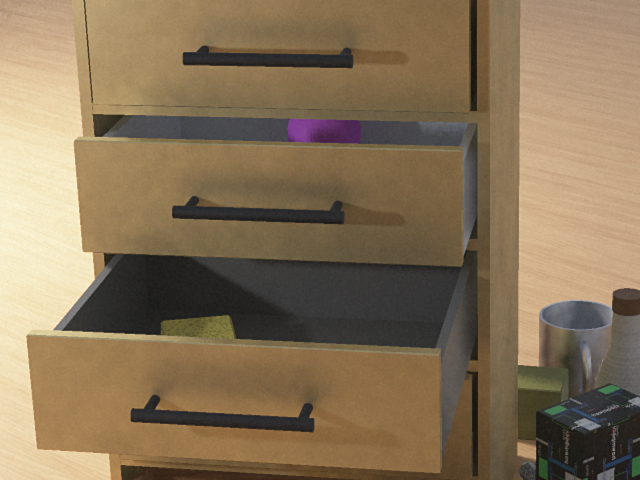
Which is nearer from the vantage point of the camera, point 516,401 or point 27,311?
point 516,401

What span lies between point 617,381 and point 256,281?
36.8 centimetres

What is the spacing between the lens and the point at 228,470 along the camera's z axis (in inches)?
66.23

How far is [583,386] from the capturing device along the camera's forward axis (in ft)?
6.573

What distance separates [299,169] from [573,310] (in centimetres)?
70.2

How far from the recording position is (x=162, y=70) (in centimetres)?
154.4

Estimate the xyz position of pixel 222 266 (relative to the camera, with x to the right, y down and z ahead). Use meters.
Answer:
(-0.091, 0.025, 1.693)

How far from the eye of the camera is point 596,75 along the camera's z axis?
3.368 metres

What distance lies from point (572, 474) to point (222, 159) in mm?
447

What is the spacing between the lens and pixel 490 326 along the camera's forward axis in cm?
158.8

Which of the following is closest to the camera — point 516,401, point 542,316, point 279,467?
point 279,467

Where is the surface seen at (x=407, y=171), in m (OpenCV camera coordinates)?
(0.071, -0.056, 1.471)

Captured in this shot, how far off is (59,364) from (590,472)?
20.28 inches

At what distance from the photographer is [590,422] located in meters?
1.649

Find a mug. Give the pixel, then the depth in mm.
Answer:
[575,340], 2022 mm

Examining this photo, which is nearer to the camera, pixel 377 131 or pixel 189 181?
pixel 189 181

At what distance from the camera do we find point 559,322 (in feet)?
6.900

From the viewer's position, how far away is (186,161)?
1505 millimetres
